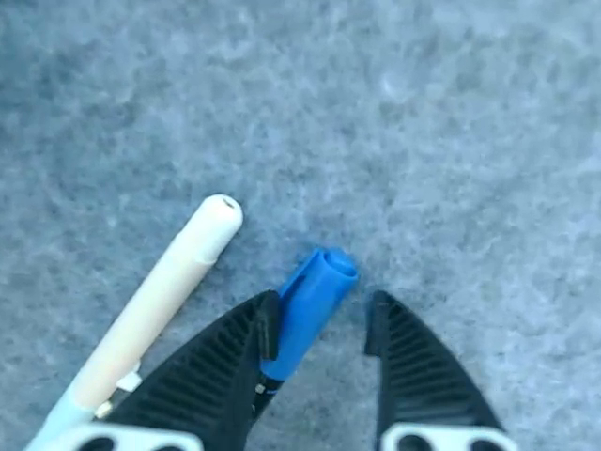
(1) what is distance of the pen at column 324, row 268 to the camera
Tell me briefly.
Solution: Depth: 109 mm.
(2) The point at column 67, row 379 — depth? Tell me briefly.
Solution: About 139 mm.
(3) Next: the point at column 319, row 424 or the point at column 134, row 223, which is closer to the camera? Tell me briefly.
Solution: The point at column 134, row 223 sits closer.
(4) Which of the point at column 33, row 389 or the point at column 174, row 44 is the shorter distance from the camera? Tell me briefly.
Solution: The point at column 174, row 44 is the nearer one.
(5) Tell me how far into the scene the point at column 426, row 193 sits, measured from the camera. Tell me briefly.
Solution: Approximately 108 mm.
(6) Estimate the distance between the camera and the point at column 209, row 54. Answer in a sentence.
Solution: The camera is 100 mm from the point at column 209, row 54.
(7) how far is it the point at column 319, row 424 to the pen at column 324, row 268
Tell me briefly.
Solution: roughly 62 mm
